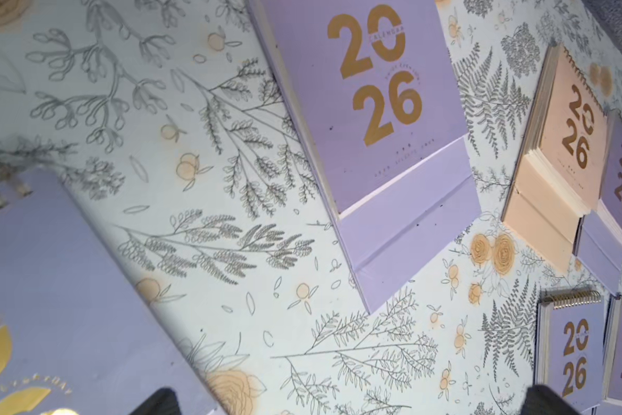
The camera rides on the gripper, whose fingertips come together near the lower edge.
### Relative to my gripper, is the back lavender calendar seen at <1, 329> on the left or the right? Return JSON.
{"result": "left"}

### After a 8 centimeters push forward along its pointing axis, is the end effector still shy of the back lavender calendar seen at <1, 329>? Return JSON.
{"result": false}

